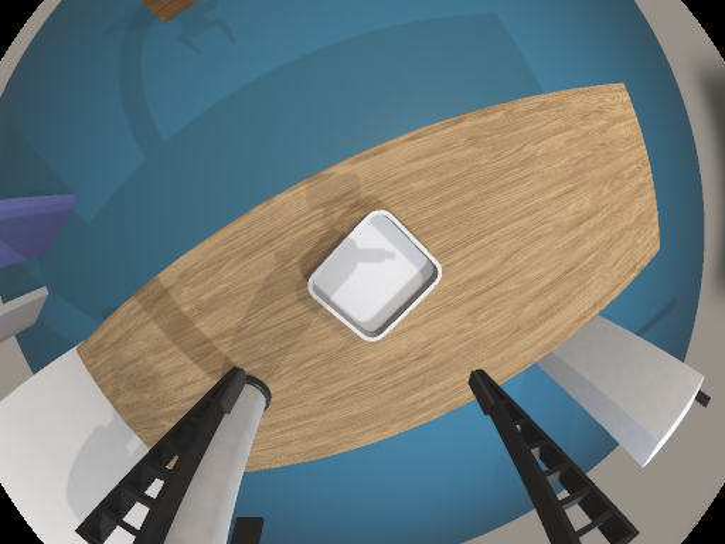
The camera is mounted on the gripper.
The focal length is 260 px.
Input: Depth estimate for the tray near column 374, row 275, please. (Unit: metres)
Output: Approximately 0.416 m
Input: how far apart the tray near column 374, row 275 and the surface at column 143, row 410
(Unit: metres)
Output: Approximately 0.740 m
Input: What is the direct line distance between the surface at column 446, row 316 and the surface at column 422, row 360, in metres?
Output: Approximately 0.097 m
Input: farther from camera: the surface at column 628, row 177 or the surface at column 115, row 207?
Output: The surface at column 115, row 207
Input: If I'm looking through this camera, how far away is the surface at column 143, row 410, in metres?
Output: Approximately 0.473 m
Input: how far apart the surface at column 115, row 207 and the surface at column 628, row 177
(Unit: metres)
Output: Approximately 2.096 m
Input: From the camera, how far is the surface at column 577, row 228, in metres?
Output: Approximately 0.422 m
